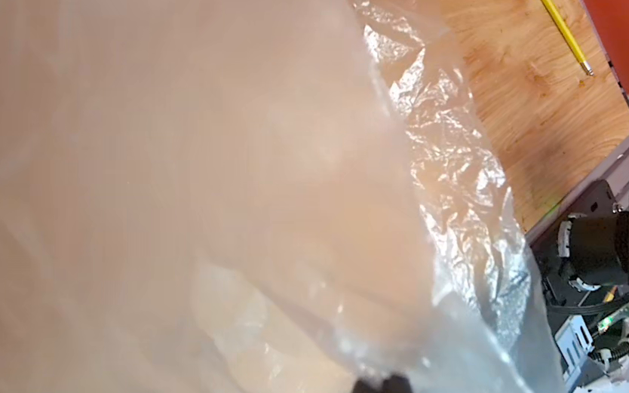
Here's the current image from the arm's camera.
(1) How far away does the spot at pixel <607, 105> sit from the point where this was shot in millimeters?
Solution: 591 millimetres
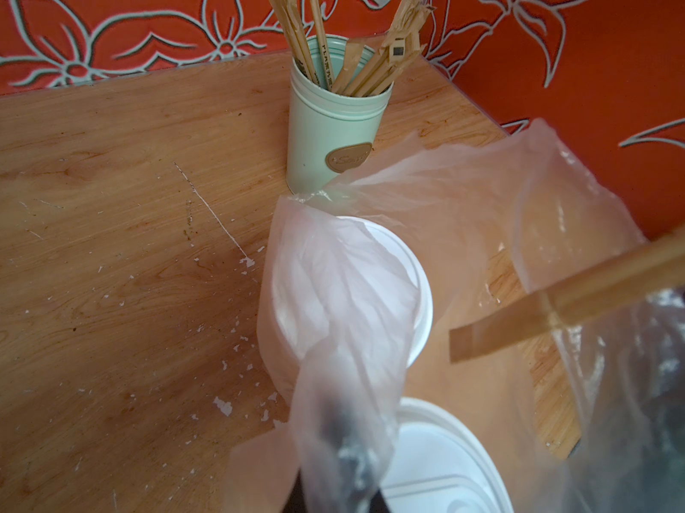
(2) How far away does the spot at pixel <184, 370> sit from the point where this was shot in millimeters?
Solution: 270 millimetres
